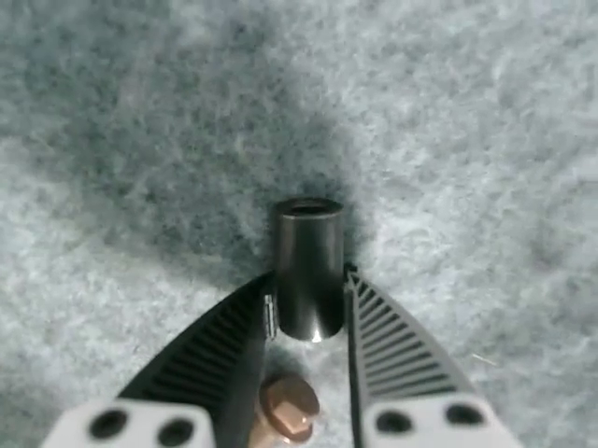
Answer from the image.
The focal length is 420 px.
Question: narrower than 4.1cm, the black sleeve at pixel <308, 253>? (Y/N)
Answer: Y

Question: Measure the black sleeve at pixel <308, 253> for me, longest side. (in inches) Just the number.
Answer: 1.5

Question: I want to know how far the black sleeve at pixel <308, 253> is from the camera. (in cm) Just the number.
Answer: 10.1

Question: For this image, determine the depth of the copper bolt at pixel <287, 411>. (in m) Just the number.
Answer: 0.119

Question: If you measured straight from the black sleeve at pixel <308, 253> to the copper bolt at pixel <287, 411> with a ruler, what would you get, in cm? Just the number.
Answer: 4.9

